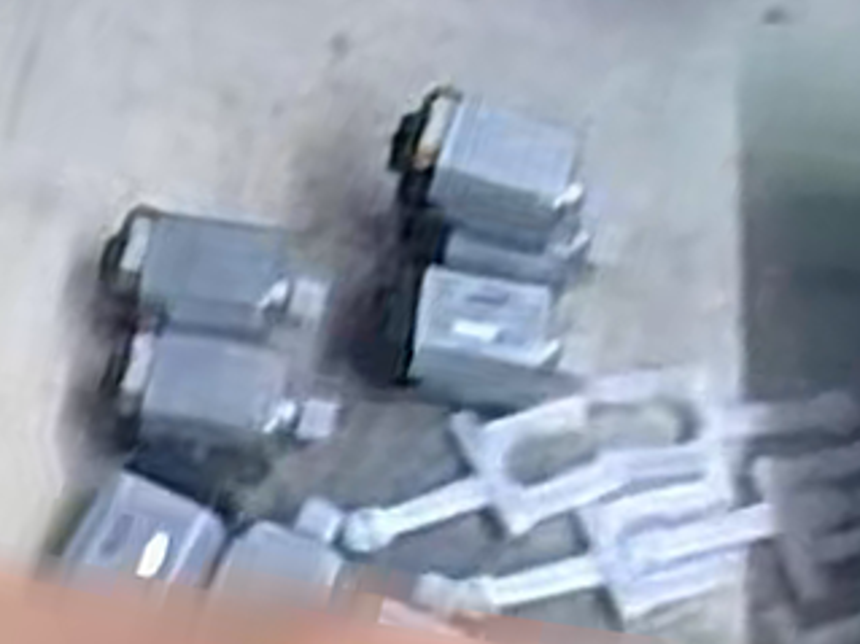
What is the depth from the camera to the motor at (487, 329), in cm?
30.7
